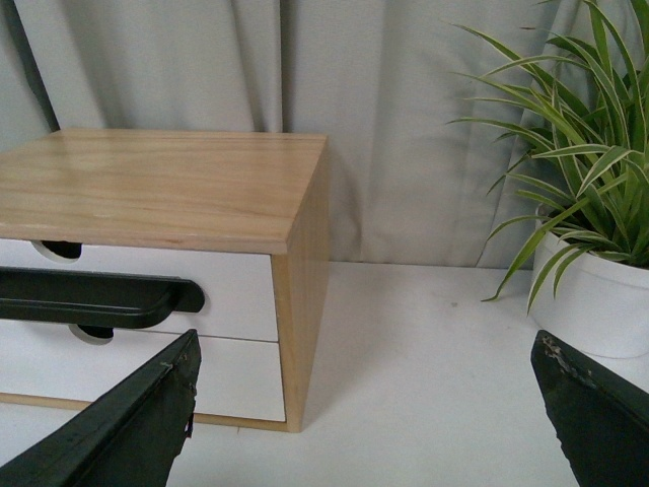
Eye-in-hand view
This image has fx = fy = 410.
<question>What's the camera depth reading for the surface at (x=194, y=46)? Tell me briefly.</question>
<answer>That's 45.9 cm.</answer>
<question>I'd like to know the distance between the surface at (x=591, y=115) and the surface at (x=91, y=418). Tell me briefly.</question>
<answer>Somewhere around 51.9 cm.</answer>
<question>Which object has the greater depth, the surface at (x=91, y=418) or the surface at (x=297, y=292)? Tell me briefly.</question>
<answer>The surface at (x=297, y=292) is the more distant one.</answer>
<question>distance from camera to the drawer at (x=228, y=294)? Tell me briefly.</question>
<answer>Approximately 29.3 cm.</answer>
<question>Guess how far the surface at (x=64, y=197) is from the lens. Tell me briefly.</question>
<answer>I'd estimate 32.6 cm.</answer>
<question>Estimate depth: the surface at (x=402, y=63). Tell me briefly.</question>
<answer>Close to 46.7 cm.</answer>
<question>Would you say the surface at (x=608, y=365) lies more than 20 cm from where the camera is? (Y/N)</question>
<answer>Y.</answer>
